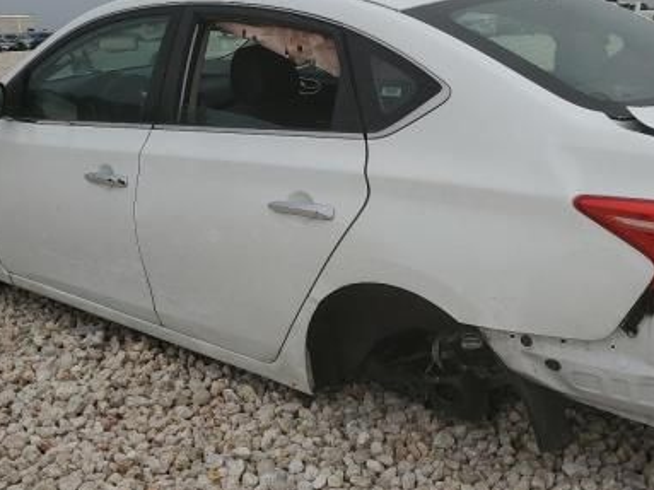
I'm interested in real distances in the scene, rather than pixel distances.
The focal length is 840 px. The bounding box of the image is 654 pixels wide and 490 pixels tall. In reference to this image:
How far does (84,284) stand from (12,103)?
884mm

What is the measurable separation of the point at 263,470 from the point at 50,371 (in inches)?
50.0

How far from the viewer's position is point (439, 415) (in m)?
3.01

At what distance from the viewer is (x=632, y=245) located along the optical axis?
2005 mm

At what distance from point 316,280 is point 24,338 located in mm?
1893

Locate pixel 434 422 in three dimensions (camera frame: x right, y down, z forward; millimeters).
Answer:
(382, 628, 2987)

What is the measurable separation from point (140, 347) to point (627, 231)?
2.37 metres

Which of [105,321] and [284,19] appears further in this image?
[105,321]

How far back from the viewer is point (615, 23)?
297cm

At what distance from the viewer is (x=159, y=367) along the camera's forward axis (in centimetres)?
357

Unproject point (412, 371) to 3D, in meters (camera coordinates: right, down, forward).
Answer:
(0.30, 0.44, 2.94)

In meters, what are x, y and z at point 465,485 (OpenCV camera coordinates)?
(0.43, 0.75, 2.65)

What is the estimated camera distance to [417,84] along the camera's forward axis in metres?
2.44

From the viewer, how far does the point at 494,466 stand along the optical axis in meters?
2.72

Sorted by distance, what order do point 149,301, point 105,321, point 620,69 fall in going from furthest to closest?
point 105,321
point 149,301
point 620,69

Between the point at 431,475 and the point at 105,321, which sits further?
the point at 105,321

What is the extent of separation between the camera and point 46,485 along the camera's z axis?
2815mm

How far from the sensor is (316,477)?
2.76 m

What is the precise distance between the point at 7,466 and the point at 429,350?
149cm

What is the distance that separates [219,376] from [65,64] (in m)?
1.49

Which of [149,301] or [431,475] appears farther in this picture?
[149,301]

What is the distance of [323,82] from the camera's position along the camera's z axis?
2.70 meters

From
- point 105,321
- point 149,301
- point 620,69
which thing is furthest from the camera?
point 105,321
